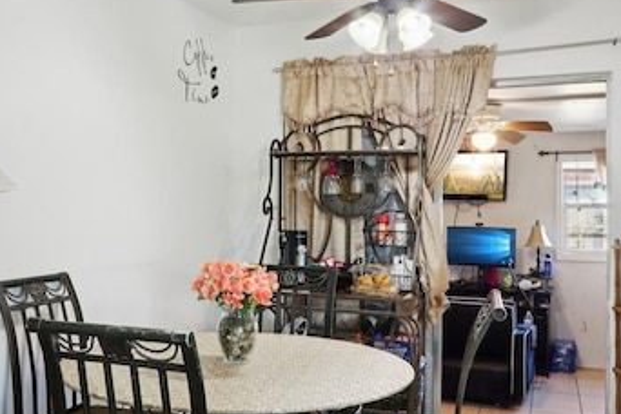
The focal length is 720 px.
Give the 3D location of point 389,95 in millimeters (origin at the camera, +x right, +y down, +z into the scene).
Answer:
(449, -646, 4217)

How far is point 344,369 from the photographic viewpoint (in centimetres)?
235

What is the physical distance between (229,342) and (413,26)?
1.46 m

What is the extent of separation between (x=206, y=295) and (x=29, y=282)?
79 cm

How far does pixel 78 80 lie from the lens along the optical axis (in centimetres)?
303

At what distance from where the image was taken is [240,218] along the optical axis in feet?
14.7

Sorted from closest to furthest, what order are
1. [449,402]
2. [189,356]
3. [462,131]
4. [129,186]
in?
[189,356] < [129,186] < [462,131] < [449,402]

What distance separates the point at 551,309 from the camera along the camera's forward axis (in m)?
6.73

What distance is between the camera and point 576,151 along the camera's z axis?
23.0 feet

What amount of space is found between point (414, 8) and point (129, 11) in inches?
54.0

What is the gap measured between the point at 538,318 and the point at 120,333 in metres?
5.23

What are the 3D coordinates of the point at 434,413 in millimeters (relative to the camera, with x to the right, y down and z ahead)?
(710, 1192, 4215)

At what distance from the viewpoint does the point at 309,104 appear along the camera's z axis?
14.3 ft

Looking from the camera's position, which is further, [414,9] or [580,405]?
[580,405]

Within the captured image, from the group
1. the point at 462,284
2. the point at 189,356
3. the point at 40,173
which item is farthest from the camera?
the point at 462,284

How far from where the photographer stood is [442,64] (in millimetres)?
4116

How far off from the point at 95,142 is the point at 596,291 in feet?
17.0

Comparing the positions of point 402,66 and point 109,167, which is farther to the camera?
point 402,66

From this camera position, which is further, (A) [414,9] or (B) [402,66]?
(B) [402,66]

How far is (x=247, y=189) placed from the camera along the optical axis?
14.8 feet

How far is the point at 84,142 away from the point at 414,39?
1463mm

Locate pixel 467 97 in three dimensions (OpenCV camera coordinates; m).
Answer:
(0.85, -0.60, 4.05)

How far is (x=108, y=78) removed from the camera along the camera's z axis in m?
3.23
